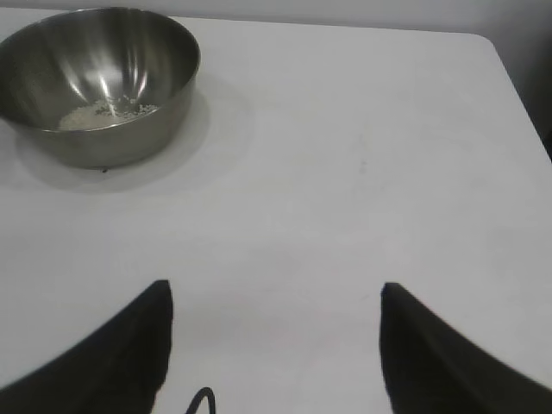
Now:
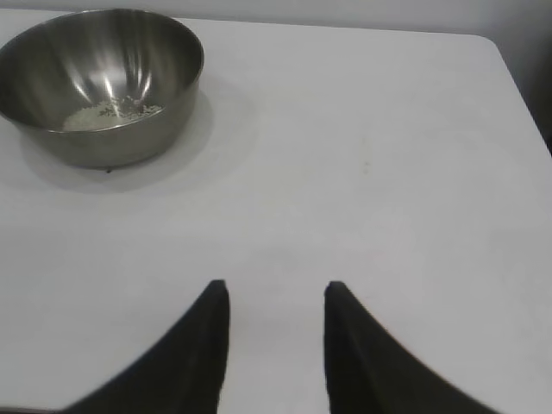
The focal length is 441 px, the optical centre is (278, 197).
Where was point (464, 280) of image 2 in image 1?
[461, 279]
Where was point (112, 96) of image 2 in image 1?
[108, 95]
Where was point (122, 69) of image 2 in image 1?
[118, 68]
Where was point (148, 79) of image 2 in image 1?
[144, 78]
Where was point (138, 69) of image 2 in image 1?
[134, 68]
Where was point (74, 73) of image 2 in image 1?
[70, 72]
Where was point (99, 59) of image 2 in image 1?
[95, 58]
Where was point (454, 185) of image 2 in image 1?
[451, 184]
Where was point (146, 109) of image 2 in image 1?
[142, 108]
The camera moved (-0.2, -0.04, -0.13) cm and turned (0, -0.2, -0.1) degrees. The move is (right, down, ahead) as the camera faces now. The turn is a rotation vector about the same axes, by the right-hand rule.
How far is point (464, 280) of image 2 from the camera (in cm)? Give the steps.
Match in image 1: (461, 279)
Lens distortion: small
Without the rotation = (461, 279) rotated by (0, 0.2, 0.1) degrees = (463, 279)
Disparity in x = 463 - 464 = -1 px, too small to triangulate
Estimated depth: about 38.3 cm
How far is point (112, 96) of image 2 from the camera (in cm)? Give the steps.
Match in image 1: (108, 95)
Lens distortion: small
Without the rotation = (108, 95) rotated by (0, 0.2, 0.1) degrees = (110, 95)
Disparity in x = 110 - 112 = -2 px, too small to triangulate
Estimated depth: about 54.2 cm
